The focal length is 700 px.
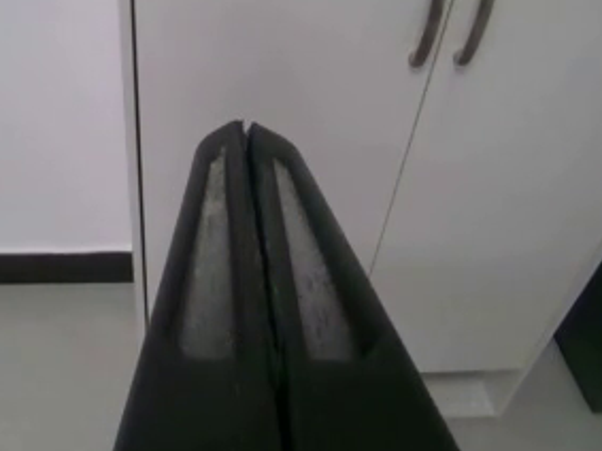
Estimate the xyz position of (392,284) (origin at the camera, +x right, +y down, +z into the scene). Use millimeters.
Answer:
(96, 63, 803)

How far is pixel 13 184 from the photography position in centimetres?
95.5

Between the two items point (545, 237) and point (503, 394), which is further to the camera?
point (503, 394)

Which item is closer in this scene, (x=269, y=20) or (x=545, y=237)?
(x=269, y=20)

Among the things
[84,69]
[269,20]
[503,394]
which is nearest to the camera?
[269,20]

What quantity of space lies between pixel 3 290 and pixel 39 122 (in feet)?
1.12

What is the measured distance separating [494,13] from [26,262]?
31.79 inches

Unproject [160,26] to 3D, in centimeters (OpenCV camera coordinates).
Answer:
(-10.4, -14.6, 49.6)

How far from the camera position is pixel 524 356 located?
0.96 meters

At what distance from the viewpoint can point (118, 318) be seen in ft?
3.57

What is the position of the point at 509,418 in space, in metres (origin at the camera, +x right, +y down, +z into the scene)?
(0.298, 0.281, 1.108)

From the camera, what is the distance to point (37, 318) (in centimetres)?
106.2

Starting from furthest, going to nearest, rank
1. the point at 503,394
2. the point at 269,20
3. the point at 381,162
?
the point at 503,394 > the point at 381,162 > the point at 269,20

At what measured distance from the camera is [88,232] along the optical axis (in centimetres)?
105.6

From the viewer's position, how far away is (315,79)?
0.57m

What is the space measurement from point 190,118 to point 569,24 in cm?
31.0

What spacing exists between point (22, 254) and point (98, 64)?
0.38 meters

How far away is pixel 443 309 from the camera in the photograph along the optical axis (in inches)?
33.94

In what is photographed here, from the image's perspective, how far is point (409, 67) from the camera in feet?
1.91

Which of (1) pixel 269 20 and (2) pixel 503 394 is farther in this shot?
(2) pixel 503 394

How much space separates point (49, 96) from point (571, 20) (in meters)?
0.60

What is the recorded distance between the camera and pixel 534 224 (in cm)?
76.2

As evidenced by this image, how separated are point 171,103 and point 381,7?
0.585 feet
